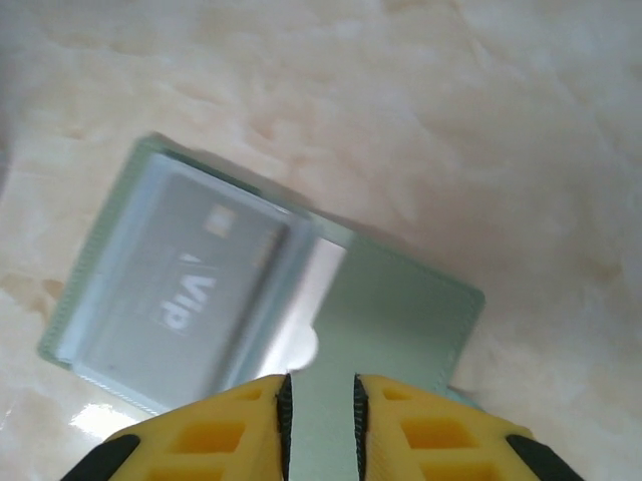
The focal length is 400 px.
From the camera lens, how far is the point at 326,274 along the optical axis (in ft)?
0.517

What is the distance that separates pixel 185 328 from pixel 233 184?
61mm

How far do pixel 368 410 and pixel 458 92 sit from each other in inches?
5.59

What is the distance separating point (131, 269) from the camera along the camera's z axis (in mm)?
159

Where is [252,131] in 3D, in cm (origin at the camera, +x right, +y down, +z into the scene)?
(-3.0, -4.9, 17.2)

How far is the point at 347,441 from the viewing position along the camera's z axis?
0.153 metres

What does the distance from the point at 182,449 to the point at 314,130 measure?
0.135m

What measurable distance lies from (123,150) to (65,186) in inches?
1.23

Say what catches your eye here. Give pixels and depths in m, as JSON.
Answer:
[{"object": "card holder", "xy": [401, 311], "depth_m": 0.156}, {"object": "grey credit card", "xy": [181, 271], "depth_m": 0.157}]

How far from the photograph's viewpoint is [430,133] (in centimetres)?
16.6

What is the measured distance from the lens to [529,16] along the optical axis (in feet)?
0.547

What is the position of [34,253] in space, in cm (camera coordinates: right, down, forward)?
(-12.8, 0.4, 17.4)

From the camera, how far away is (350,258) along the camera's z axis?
0.521 feet

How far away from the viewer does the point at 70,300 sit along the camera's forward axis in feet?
0.561

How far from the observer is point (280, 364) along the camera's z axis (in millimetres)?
156
